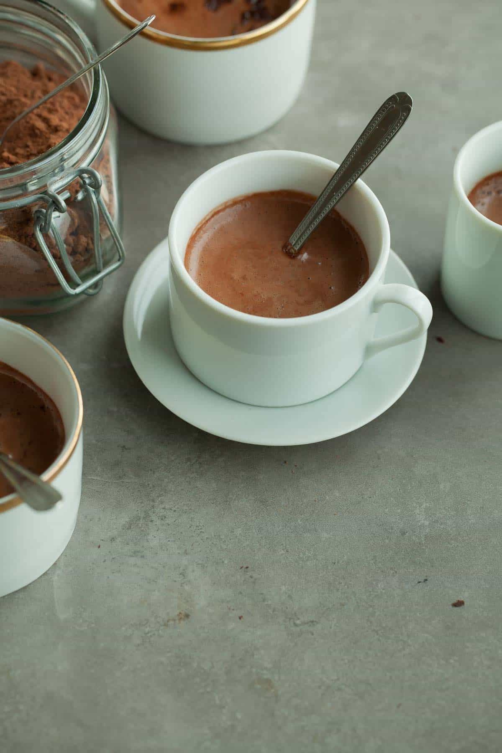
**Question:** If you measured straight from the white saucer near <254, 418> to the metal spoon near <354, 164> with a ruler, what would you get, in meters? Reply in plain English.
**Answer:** The distance from the white saucer near <254, 418> to the metal spoon near <354, 164> is 0.110 m.

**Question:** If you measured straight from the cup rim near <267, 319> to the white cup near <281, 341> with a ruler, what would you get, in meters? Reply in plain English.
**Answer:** The distance from the cup rim near <267, 319> to the white cup near <281, 341> is 0.011 m.

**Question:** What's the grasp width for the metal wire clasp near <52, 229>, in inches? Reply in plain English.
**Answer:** The real-world width of the metal wire clasp near <52, 229> is close to 1.3 in.

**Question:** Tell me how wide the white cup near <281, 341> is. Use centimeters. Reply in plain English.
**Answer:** For the white cup near <281, 341>, the width is 9.9 cm.

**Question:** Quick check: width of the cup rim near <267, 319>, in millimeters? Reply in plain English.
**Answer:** The span of the cup rim near <267, 319> from edge to edge is 85 mm.

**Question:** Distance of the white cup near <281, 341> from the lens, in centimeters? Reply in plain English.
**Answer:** The white cup near <281, 341> appears at a camera distance of 46.1 cm.

